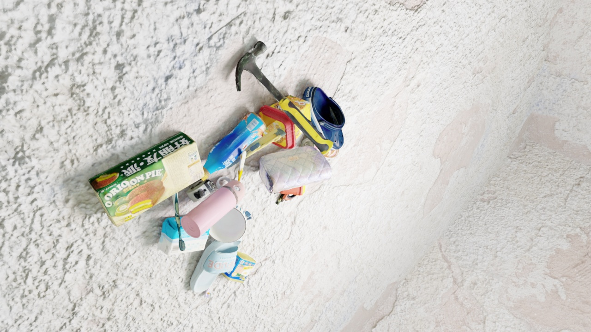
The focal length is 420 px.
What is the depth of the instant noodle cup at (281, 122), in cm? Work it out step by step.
Edges: (287, 95), (287, 148)
Real span ≈ 14.6 cm
Apparent span = 148 - 95 = 53 px
Depth = focal length · real span / apparent span = 420 · 14.6 / 53 = 115.7 cm
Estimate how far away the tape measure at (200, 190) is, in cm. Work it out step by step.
Edges: (188, 197), (213, 182)
Real span ≈ 7.4 cm
Apparent span = √((213 - 188)² + (197 - 182)²) = 29 px
Depth = focal length · real span / apparent span = 420 · 7.4 / 29 = 107.2 cm
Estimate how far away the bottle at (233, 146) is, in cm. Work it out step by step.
Edges: (201, 179), (262, 120)
Real span ≈ 22.0 cm
Apparent span = √((262 - 201)² + (179 - 120)²) = 85 px
Depth = focal length · real span / apparent span = 420 · 22.0 / 85 = 108.7 cm
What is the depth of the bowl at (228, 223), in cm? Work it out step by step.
Edges: (215, 240), (244, 214)
Real span ≈ 11.1 cm
Apparent span = √((244 - 215)² + (240 - 214)²) = 39 px
Depth = focal length · real span / apparent span = 420 · 11.1 / 39 = 119.5 cm
